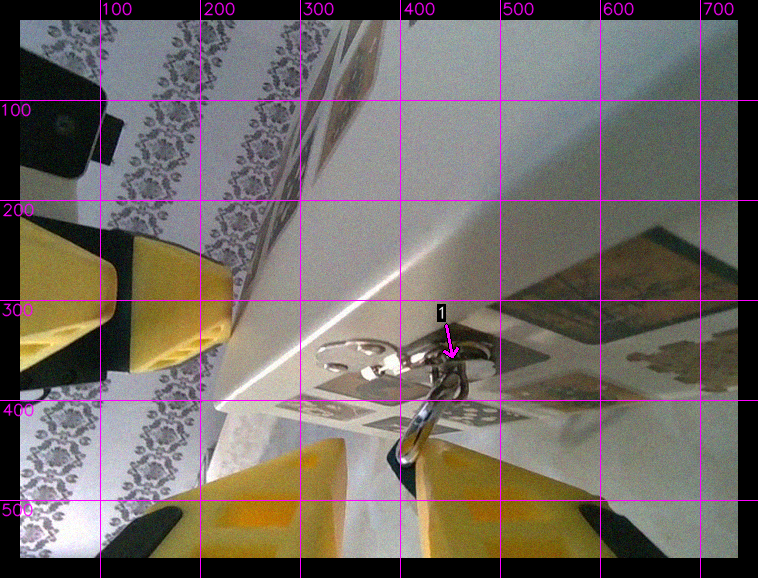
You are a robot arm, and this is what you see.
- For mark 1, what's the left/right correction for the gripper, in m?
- The arm's lateral step to align the jaws with mark 1 is 0.013 meters right.
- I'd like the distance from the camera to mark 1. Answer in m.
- Mark 1 is at a depth of 0.081 meters.
